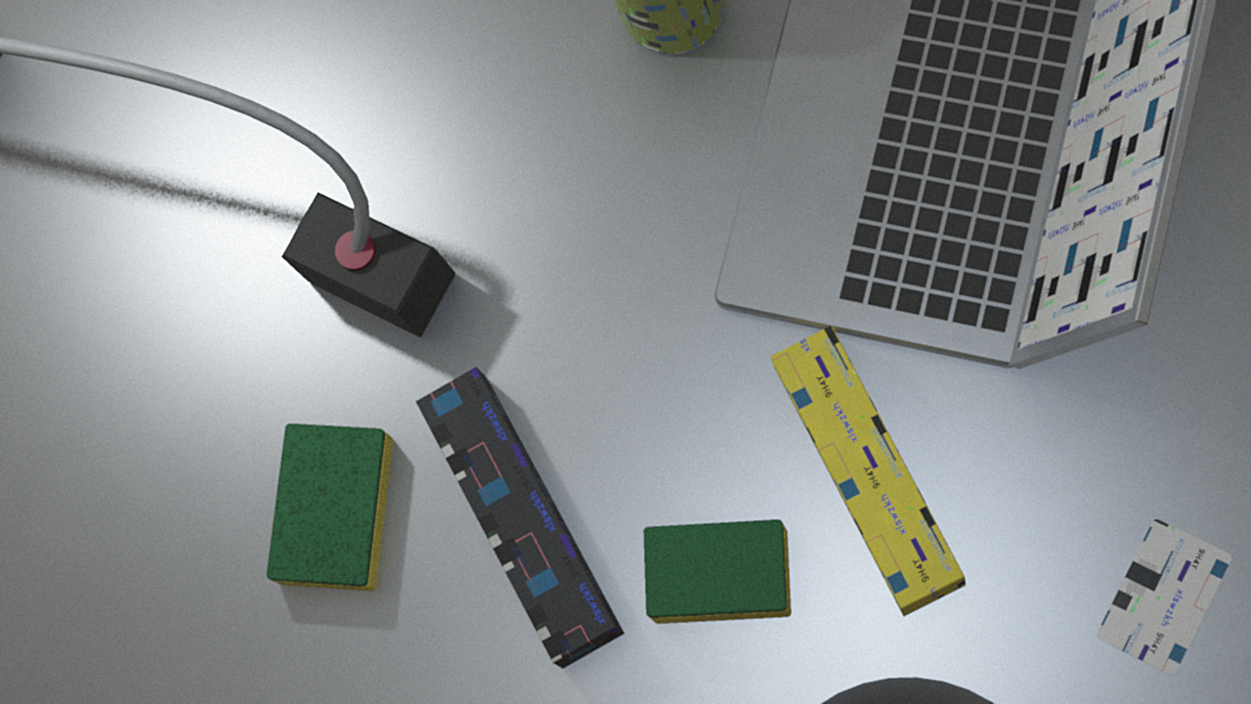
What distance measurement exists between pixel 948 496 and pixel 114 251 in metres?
0.611

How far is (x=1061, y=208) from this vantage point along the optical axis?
1.486 meters

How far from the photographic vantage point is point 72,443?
1603 millimetres

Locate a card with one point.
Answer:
(1164, 596)

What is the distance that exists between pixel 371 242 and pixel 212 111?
0.201m

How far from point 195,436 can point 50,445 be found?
10.6cm

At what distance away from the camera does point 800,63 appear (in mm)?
1571

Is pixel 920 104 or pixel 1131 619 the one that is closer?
pixel 1131 619

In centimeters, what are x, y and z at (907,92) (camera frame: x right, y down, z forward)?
(19.0, -17.5, 155.4)

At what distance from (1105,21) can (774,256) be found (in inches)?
10.48

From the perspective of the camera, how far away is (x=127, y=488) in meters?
1.588

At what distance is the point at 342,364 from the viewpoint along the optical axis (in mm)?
1585

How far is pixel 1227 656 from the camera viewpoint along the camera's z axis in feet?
4.732

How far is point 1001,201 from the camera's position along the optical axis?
1.524 metres

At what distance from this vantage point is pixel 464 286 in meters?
1.584

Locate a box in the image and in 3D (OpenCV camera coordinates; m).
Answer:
(868, 471), at (0.155, 0.076, 1.468)

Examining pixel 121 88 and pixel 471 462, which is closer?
pixel 471 462

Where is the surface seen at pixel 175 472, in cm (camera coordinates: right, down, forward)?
(-31.0, 8.3, 158.5)
